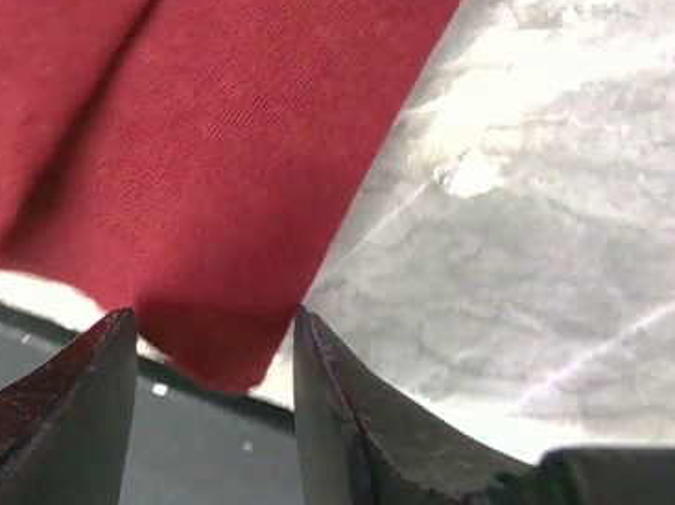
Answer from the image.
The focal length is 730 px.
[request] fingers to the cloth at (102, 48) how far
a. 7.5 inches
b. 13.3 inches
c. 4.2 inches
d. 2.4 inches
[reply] d.
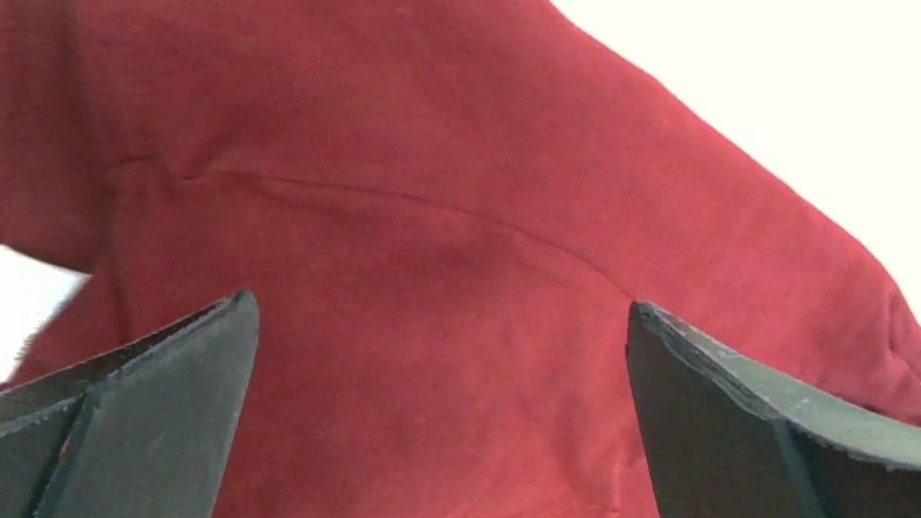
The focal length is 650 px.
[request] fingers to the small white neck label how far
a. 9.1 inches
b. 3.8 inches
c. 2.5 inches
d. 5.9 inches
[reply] b.
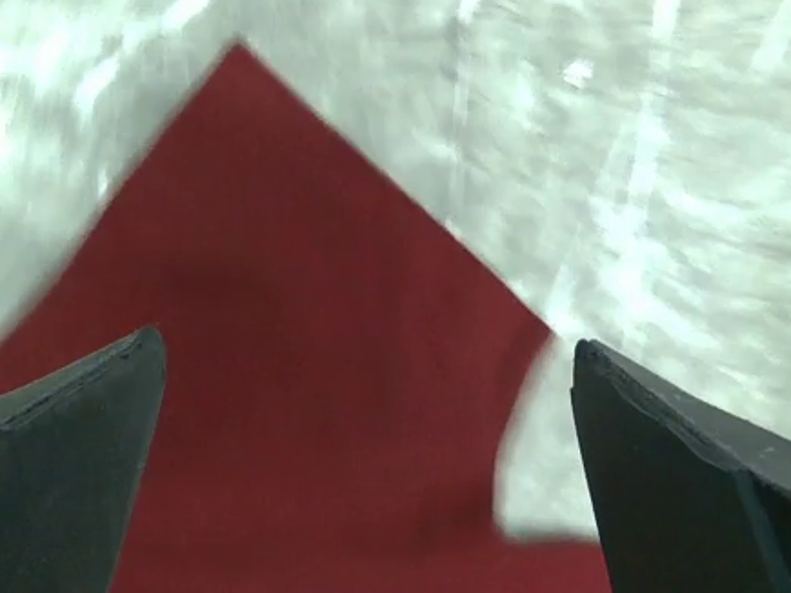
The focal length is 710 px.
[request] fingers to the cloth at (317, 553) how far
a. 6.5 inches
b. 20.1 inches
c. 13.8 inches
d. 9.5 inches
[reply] a.
